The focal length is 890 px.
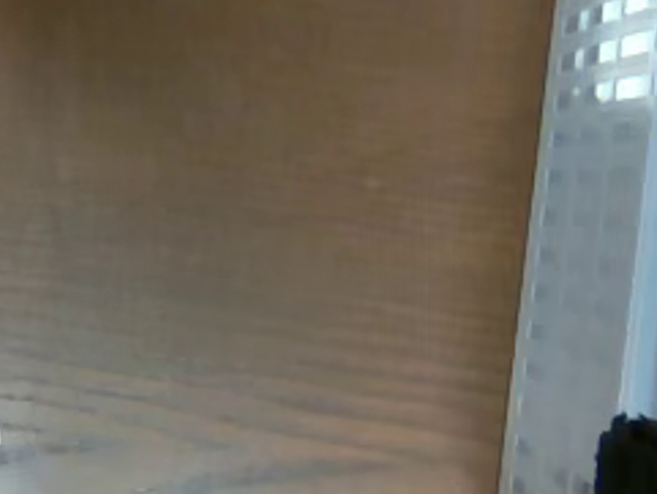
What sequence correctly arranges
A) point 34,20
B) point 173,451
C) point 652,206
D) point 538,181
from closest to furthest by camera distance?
point 652,206 → point 34,20 → point 173,451 → point 538,181

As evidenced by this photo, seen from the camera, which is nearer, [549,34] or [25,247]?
[25,247]

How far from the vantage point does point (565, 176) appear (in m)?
0.318

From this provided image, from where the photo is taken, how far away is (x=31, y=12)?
28.6 centimetres

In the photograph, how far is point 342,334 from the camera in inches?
12.84

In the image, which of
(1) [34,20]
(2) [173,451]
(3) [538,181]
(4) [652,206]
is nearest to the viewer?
(4) [652,206]

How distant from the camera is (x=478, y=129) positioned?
335 mm

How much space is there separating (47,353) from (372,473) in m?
0.123

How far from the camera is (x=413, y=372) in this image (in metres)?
0.335

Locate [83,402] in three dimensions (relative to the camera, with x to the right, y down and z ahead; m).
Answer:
(-0.085, 0.054, 0.302)

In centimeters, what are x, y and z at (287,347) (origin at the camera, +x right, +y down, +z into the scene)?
(-1.6, 3.5, 32.1)

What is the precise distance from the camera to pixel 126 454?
1.010 feet

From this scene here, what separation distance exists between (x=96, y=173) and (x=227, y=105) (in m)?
0.052

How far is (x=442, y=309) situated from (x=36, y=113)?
161 millimetres

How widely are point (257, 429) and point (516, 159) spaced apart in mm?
136

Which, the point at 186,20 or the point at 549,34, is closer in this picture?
the point at 186,20

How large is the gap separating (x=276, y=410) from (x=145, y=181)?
3.67 inches

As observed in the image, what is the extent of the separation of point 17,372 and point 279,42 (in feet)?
0.481

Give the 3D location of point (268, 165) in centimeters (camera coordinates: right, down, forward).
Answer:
(-2.2, -2.9, 31.4)

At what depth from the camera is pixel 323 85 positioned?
31.7cm

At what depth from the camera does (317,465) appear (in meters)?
0.327

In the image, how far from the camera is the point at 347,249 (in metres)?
0.324

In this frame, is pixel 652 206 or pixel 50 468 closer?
pixel 652 206
